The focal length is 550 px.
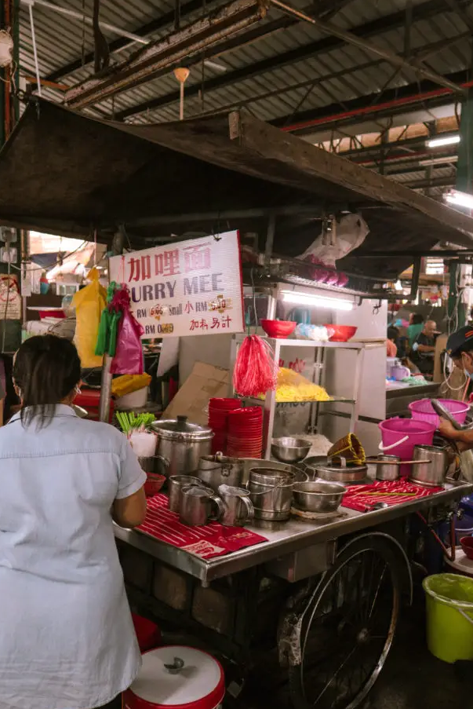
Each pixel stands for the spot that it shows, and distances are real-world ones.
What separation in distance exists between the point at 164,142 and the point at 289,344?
101 inches

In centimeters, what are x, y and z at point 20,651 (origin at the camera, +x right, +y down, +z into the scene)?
(-77, 105, 192)

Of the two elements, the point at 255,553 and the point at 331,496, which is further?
the point at 331,496

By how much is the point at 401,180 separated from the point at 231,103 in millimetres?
6665

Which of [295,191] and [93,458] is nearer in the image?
[93,458]

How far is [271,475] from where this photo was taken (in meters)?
3.20

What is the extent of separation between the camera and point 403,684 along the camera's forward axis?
3659mm

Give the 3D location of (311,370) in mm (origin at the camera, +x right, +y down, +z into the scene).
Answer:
(851, 181, 6281)

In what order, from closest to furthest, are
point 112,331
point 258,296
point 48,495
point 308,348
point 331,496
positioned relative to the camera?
point 48,495
point 331,496
point 112,331
point 258,296
point 308,348

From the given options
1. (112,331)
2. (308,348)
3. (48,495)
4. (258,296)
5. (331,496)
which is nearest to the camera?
(48,495)

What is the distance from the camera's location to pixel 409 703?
11.4ft

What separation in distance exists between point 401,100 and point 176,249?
23.2ft

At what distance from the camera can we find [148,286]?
3.92 meters

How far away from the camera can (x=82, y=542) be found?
1.98m

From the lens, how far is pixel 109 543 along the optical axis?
2098 mm

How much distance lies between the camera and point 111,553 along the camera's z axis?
2.10m

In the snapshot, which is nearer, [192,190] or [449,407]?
[192,190]

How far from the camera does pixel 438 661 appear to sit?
12.8ft

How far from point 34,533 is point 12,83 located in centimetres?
546

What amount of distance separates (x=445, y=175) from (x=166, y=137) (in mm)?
13952

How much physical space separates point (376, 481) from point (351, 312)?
356 centimetres

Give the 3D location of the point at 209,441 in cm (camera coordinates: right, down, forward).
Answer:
(-17, 55, 345)

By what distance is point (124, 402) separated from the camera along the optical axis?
16.9 feet
